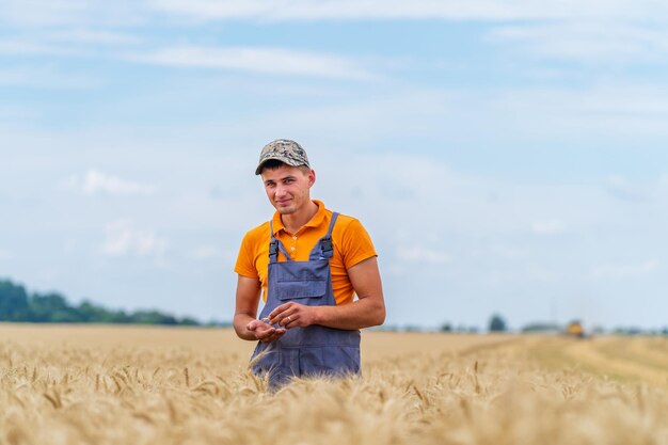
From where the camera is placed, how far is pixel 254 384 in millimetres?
5430

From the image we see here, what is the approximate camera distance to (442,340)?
4306 centimetres

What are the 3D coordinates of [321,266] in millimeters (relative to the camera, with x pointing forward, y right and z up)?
(6680, -81, -289)

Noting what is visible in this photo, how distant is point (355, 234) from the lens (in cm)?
673

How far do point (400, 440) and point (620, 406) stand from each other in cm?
84

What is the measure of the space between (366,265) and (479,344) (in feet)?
117

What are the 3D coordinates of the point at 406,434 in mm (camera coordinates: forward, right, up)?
(4234, 302, -891)

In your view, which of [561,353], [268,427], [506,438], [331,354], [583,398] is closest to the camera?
[506,438]

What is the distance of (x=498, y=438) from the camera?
10.7 feet

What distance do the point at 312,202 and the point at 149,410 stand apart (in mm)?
2871

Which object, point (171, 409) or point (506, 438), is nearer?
point (506, 438)

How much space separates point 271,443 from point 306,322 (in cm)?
263

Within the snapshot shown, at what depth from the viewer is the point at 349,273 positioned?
6.75 metres

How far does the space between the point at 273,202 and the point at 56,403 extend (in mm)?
2371

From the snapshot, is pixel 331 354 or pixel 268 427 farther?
pixel 331 354

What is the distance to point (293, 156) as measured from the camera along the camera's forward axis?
6.46 metres

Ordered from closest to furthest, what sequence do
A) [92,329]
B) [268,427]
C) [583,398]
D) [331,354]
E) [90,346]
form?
[268,427], [583,398], [331,354], [90,346], [92,329]

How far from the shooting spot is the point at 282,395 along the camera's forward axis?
4969 mm

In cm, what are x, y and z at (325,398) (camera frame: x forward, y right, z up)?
(414, -3, -72)

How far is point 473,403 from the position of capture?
14.2ft

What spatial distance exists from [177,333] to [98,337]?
10.7 m

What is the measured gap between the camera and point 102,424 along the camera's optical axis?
4184mm
